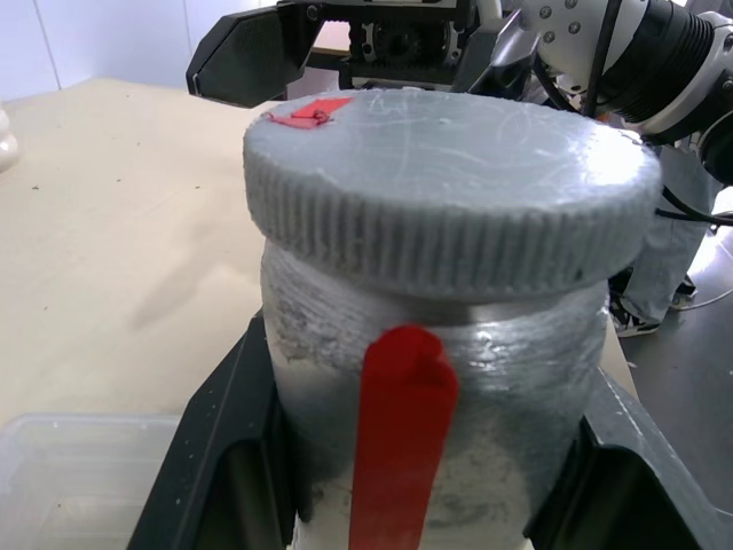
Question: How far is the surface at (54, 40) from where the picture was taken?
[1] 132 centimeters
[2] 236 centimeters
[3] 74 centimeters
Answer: 3

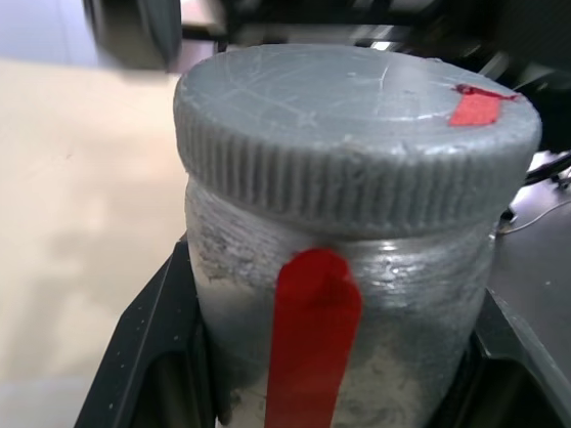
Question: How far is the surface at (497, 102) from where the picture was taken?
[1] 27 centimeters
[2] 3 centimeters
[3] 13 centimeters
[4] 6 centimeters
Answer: 4

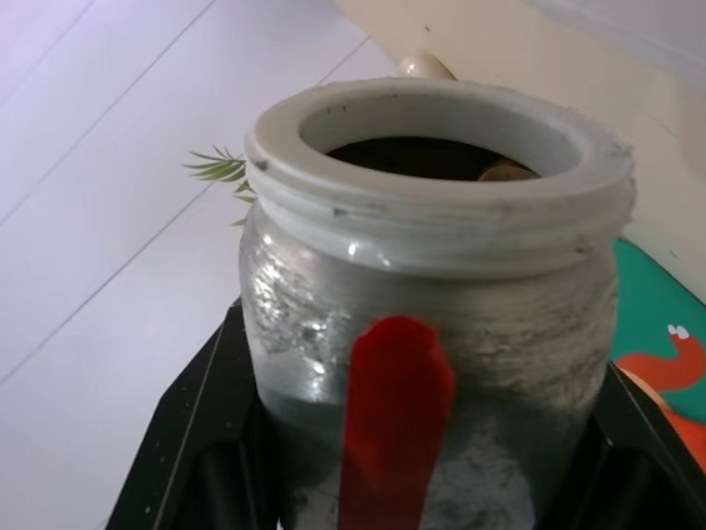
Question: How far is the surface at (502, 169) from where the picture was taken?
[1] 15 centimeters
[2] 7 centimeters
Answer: 2

